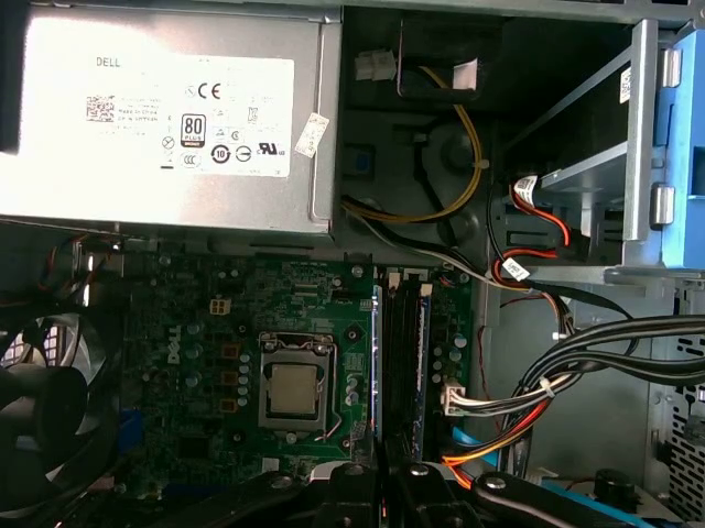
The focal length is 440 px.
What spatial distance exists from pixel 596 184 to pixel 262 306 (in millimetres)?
212

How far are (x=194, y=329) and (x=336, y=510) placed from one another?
0.742ft

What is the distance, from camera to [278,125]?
0.16m

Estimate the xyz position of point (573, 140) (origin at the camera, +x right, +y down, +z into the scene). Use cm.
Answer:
(10.6, -6.2, 20.7)

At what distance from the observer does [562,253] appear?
0.731 ft

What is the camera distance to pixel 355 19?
16.3 centimetres

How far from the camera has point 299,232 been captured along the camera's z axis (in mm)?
157

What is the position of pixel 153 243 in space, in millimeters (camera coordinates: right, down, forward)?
(-138, -18, 304)

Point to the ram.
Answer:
(377, 364)

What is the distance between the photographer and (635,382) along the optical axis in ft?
1.05

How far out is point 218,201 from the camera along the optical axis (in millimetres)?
156

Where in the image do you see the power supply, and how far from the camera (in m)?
(166,110), 0.156 m

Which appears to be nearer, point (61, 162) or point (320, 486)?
point (320, 486)

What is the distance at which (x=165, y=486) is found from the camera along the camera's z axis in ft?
0.97

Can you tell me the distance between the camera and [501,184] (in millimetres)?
300

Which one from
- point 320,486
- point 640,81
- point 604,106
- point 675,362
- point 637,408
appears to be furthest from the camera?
point 637,408

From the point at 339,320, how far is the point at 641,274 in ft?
0.60

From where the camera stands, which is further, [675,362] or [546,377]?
[546,377]

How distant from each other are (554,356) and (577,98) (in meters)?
0.14
